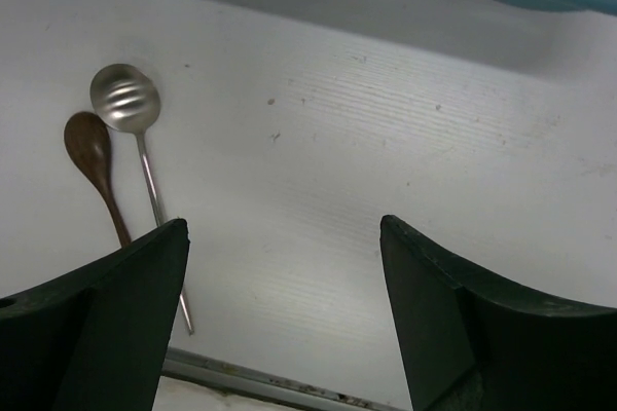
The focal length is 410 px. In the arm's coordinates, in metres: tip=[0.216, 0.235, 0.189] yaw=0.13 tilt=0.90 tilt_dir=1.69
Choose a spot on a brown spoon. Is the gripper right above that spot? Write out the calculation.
Brown spoon: at (87, 145)
Spot straight below the gripper: (290, 203)
Gap right in the picture ≈ -0.149 m
Gap up in the picture ≈ 0.045 m
Picture right, in the arm's axes = (cos(yaw), sin(yaw)) = (cos(0.13), sin(0.13)) = (0.992, 0.130)
Picture up, in the arm's axes = (-sin(yaw), cos(yaw)) = (-0.130, 0.992)
Move = gap right · picture right + gap up · picture up = -0.149 · (0.992, 0.130) + 0.045 · (-0.130, 0.992) = (-0.154, 0.025) m
Target = tip + move = (0.216, 0.235) + (-0.154, 0.025) = (0.062, 0.260) m
Distance to move = √((-0.154)² + 0.025²) = 0.156 m
Lined up (within 0.02 m)? 0.156 ≥ 0.02, so no
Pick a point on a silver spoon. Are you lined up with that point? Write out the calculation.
Silver spoon: at (124, 94)
Spot straight below the gripper: (290, 203)
Gap right in the picture ≈ -0.118 m
Gap up in the picture ≈ 0.081 m
Picture right, in the arm's axes = (cos(yaw), sin(yaw)) = (cos(0.13), sin(0.13)) = (0.992, 0.130)
Picture up, in the arm's axes = (-sin(yaw), cos(yaw)) = (-0.130, 0.992)
Move = gap right · picture right + gap up · picture up = -0.118 · (0.992, 0.130) + 0.081 · (-0.130, 0.992) = (-0.128, 0.065) m
Target = tip + move = (0.216, 0.235) + (-0.128, 0.065) = (0.088, 0.300) m
Distance to move = √((-0.128)² + 0.065²) = 0.144 m
Lined up (within 0.02 m)? 0.144 ≥ 0.02, so no
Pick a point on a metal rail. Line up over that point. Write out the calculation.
Metal rail: at (276, 386)
Spot straight below the gripper: (290, 203)
Gap right in the picture ≈ -0.013 m
Gap up in the picture ≈ -0.147 m
Picture right, in the arm's axes = (cos(yaw), sin(yaw)) = (cos(0.13), sin(0.13)) = (0.992, 0.130)
Picture up, in the arm's axes = (-sin(yaw), cos(yaw)) = (-0.130, 0.992)
Move = gap right · picture right + gap up · picture up = -0.013 · (0.992, 0.130) + (-0.147) · (-0.130, 0.992) = (0.006, -0.148) m
Target = tip + move = (0.216, 0.235) + (0.006, -0.148) = (0.222, 0.087) m
Distance to move = √(0.006² + (-0.148)²) = 0.148 m
Lined up before the move (within 0.02 m)? 0.148 ≥ 0.02, so no
